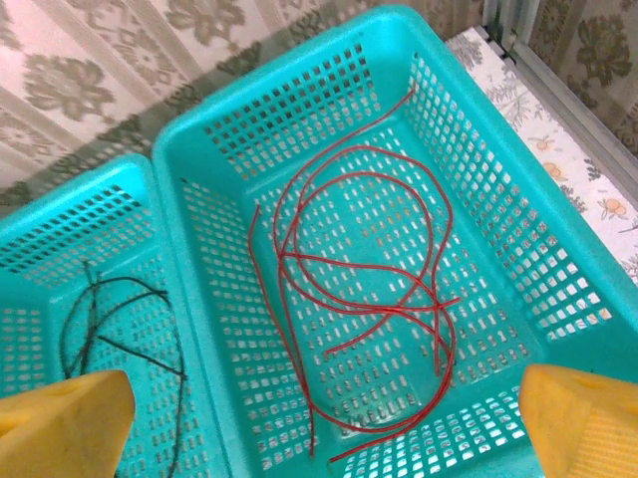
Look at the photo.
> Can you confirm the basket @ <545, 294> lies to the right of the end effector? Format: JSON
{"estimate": true}
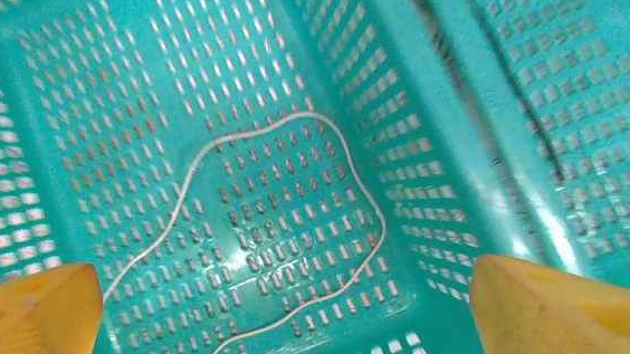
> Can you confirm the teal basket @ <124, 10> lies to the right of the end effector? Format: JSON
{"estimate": false}
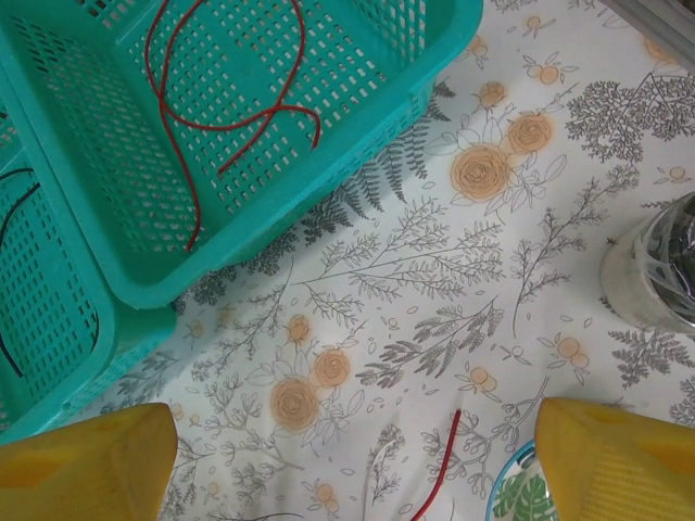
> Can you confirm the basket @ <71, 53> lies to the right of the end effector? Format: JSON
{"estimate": false}
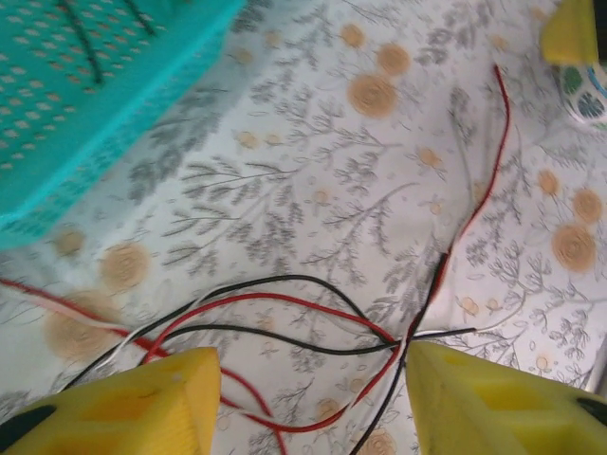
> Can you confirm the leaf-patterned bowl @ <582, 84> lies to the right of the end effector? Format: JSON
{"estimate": true}
